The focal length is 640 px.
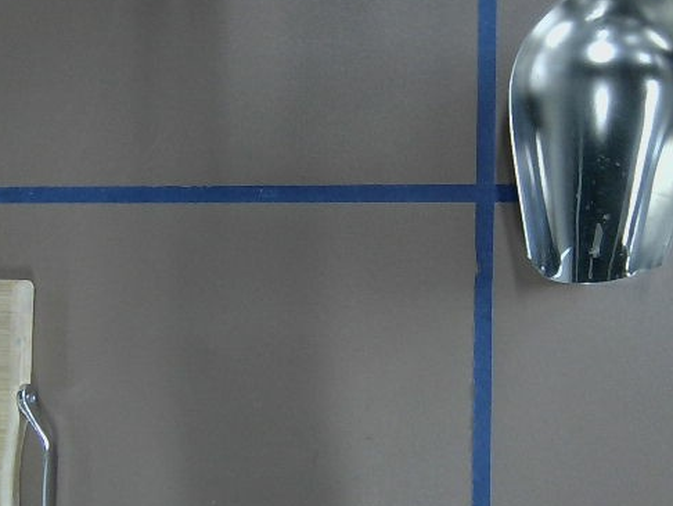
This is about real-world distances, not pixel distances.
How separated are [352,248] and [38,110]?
0.207 metres

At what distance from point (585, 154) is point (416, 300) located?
0.382ft

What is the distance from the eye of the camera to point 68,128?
0.379 meters

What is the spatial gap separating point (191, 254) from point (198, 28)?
0.133 meters

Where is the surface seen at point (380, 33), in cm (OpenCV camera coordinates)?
(2.5, -12.5, 37.4)

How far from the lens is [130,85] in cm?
37.8

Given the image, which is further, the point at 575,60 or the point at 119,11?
the point at 119,11

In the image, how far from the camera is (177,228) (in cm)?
37.4

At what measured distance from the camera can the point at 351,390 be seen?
0.367 metres

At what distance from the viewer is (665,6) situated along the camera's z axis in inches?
13.07

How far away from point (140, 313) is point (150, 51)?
0.510 feet

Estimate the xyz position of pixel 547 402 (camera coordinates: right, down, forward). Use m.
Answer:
(0.118, 0.084, 0.363)

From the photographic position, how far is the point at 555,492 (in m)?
0.360

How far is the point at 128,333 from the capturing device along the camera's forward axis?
0.373m

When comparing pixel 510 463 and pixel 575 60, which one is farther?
pixel 510 463

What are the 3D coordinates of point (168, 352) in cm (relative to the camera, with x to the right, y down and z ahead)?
(-9.9, 5.9, 37.2)

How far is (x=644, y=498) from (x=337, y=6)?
0.326 m

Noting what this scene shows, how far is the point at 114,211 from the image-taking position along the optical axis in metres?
0.376

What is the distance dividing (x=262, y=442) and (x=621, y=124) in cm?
25.9

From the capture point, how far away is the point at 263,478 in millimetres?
367

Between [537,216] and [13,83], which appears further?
[13,83]
